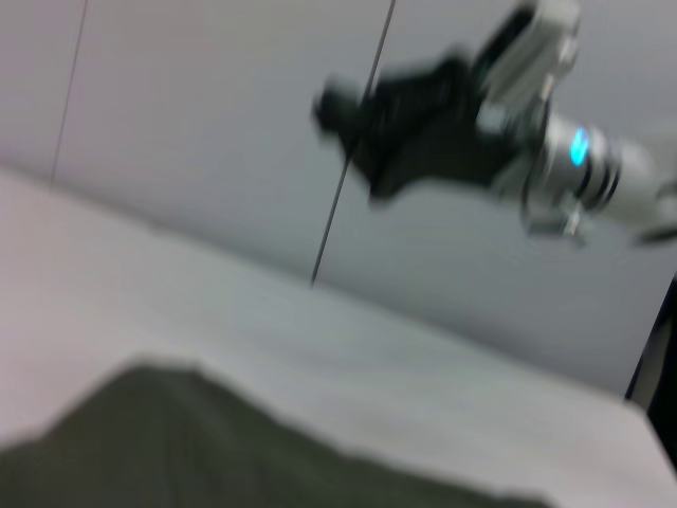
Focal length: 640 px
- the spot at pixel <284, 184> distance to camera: 32.3 in
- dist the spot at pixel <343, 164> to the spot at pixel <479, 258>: 8.0 in
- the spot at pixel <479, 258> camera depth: 30.6 in
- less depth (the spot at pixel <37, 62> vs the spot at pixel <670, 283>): The spot at pixel <670, 283>
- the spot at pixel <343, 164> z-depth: 31.4 in
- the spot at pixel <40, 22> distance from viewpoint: 34.1 in
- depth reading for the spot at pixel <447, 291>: 31.2 in
